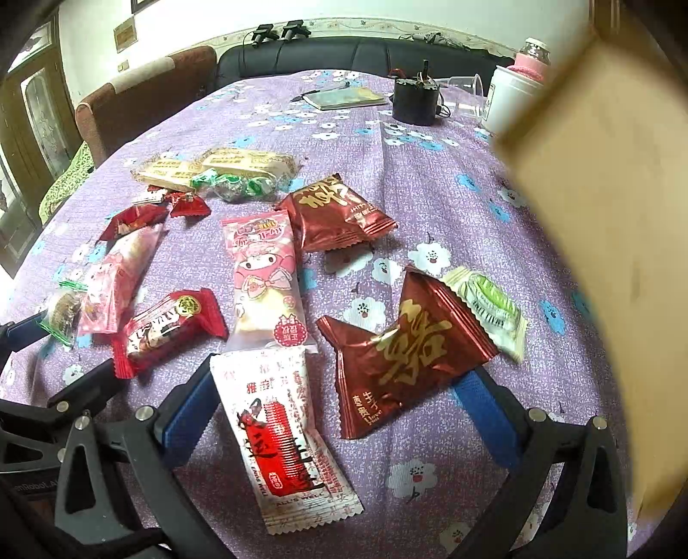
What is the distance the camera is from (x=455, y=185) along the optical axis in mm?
187

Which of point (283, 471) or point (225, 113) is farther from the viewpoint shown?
point (225, 113)

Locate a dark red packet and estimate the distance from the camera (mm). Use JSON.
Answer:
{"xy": [404, 352], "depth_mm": 90}

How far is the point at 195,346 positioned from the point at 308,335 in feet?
0.194

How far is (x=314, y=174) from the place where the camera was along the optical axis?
198 mm

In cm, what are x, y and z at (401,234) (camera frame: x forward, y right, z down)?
(15.5, 3.7, -2.9)

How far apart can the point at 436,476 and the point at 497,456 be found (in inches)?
1.21

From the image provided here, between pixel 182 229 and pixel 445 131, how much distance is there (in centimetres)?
30.4

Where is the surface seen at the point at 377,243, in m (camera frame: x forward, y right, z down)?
(0.148, 0.021, -0.023)

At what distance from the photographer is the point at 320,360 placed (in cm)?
11.3

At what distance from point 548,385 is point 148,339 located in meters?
0.200

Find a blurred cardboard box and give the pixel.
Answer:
(602, 214)

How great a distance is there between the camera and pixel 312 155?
21.4 centimetres

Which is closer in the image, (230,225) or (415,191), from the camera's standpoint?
(230,225)

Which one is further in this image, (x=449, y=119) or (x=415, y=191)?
(x=449, y=119)

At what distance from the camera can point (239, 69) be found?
1.019 meters

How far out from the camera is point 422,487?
7.8 centimetres

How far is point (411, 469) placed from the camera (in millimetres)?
83

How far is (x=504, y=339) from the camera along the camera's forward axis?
0.335ft
